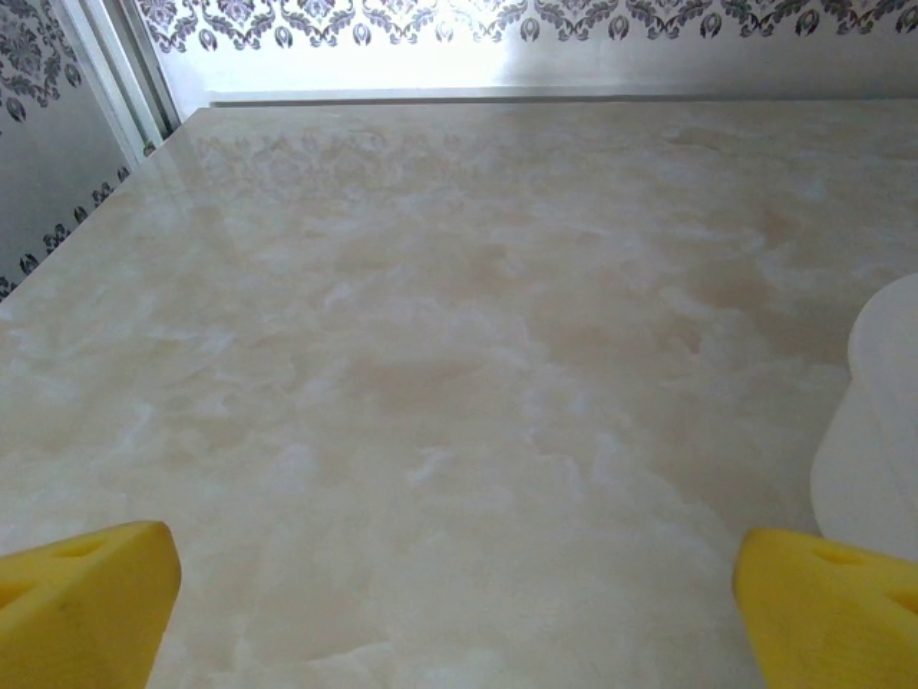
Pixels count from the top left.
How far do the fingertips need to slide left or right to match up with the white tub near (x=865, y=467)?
Should be 0.101 m right.
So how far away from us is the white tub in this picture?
The white tub sits about 0.136 m away.
